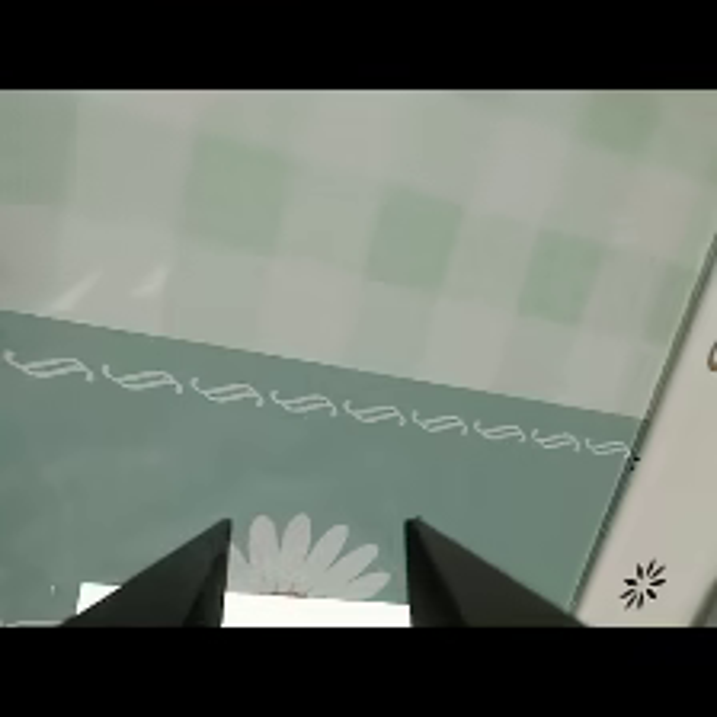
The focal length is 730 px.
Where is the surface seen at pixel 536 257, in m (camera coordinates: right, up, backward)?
(0.105, 0.066, -0.343)

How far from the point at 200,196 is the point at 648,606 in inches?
14.26

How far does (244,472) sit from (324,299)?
0.09 m

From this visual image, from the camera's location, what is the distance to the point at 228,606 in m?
0.36

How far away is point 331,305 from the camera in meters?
0.32

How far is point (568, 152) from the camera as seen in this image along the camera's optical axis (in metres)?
0.33

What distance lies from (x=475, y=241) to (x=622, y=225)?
0.247 ft

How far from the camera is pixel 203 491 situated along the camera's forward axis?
0.33 m

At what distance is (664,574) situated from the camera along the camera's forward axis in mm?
441

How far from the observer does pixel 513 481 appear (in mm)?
387

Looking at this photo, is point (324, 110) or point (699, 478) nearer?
point (324, 110)

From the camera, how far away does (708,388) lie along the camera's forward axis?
1.288ft

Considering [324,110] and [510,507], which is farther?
[510,507]

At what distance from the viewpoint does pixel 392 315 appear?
1.093 feet

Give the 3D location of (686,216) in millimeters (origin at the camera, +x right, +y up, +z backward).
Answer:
(180, 88, -353)

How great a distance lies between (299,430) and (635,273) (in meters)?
0.18

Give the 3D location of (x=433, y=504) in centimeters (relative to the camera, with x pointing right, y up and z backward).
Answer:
(6.3, -5.4, -37.7)

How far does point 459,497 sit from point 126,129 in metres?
0.24

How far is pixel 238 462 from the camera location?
0.33 meters

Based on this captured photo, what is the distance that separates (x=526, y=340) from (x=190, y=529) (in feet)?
0.60
